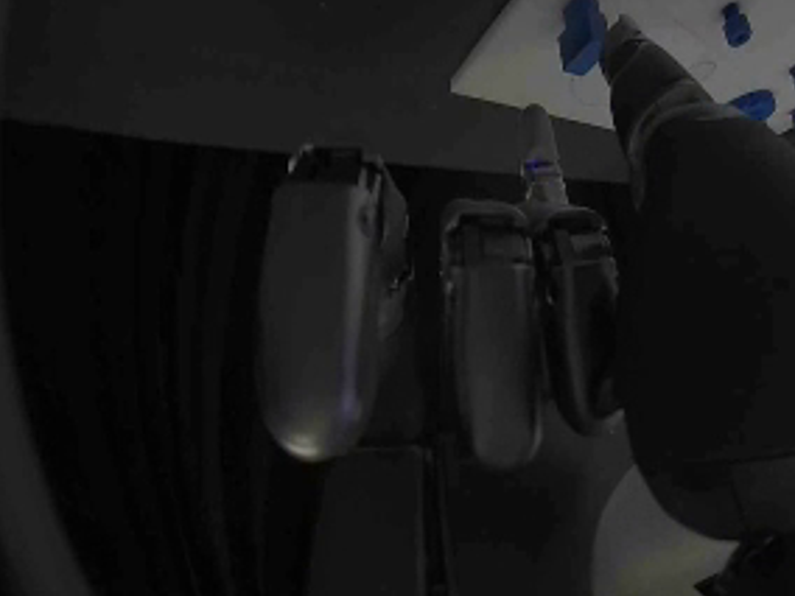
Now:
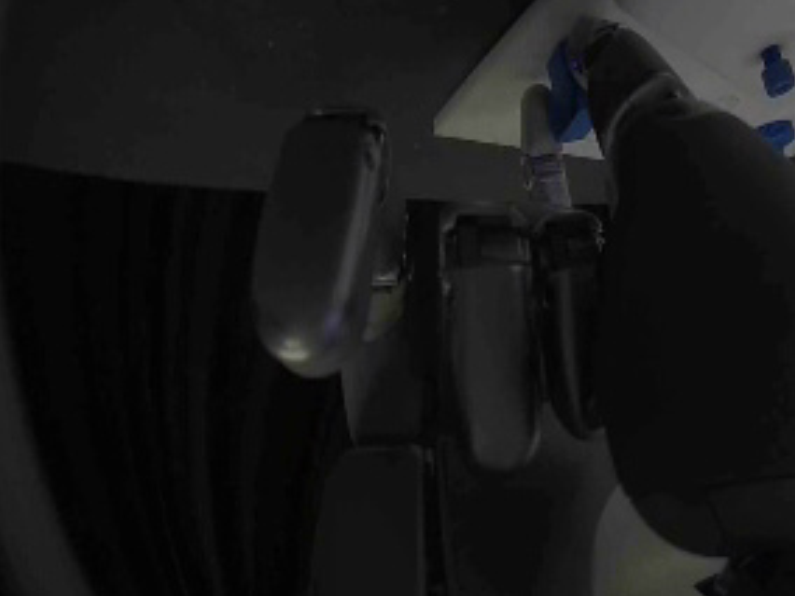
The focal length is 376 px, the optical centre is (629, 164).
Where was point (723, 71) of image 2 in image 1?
[693, 29]
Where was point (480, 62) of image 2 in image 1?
[490, 25]
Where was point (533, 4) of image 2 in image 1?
out of view
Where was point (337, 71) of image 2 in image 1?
[372, 32]
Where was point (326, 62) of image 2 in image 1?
[363, 24]
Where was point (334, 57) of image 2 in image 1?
[371, 19]
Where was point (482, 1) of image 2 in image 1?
out of view
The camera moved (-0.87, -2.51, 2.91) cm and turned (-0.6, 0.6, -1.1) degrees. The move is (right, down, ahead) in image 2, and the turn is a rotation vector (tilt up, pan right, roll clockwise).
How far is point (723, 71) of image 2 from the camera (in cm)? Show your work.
In image 1: (693, 29)
Lens distortion: too large to triangulate
Depth by eye ≈ 15.6 cm
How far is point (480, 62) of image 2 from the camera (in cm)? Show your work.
In image 1: (490, 25)
Lens distortion: too large to triangulate
Depth by eye ≈ 14.2 cm
